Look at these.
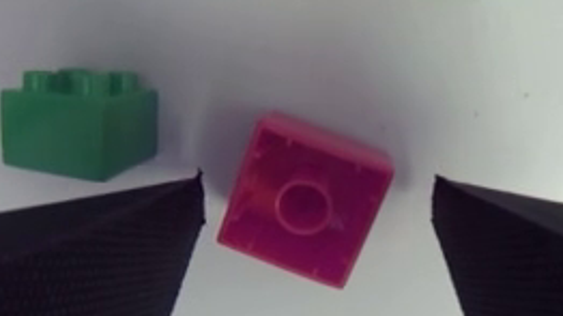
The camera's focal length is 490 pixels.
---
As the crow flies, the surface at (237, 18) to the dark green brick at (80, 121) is 4.9 centimetres.
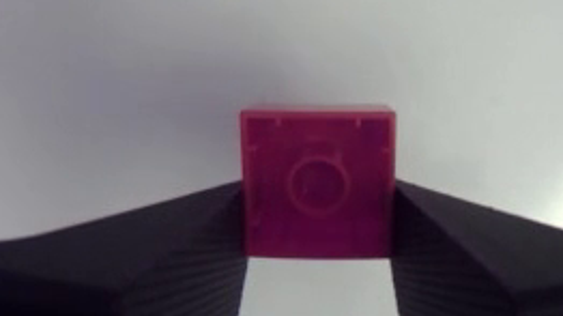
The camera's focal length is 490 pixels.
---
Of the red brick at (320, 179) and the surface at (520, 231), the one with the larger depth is the red brick at (320, 179).
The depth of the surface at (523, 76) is 14.9 centimetres.
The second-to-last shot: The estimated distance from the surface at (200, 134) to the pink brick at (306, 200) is 3.7 centimetres.
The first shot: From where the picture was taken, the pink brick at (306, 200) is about 11.5 centimetres away.
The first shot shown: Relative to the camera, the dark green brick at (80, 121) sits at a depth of 10.4 centimetres.
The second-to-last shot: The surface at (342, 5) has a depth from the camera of 12.0 centimetres.
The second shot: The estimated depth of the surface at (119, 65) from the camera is 16.7 centimetres.
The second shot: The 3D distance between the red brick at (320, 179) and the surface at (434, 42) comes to 8.1 centimetres.
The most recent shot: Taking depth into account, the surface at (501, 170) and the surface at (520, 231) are 10.0 centimetres apart.
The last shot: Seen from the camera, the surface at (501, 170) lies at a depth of 15.4 centimetres.
